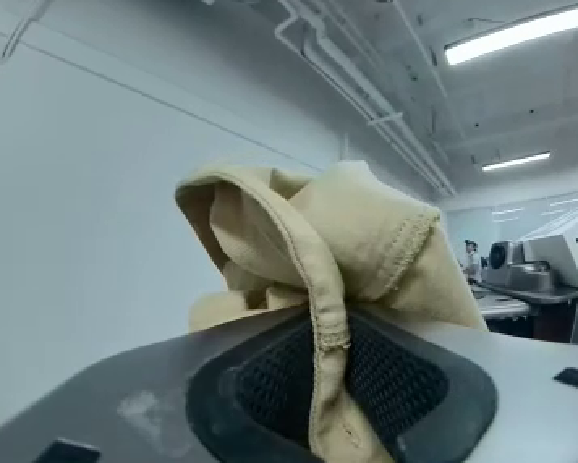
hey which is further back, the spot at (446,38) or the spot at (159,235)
the spot at (446,38)
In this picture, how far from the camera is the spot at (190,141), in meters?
approx. 1.32 m
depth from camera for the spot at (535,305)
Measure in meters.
approx. 0.09 m
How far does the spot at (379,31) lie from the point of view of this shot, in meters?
approx. 1.87 m
